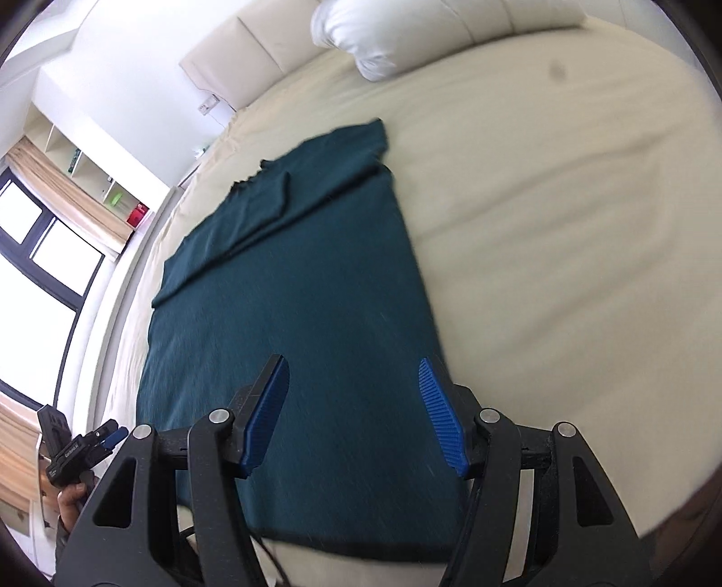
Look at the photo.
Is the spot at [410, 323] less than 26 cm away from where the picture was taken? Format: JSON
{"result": true}
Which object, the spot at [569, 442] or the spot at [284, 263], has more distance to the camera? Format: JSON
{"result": "spot at [284, 263]"}
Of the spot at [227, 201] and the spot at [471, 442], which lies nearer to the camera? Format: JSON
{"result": "spot at [471, 442]"}
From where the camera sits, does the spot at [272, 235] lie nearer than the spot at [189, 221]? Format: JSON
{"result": true}
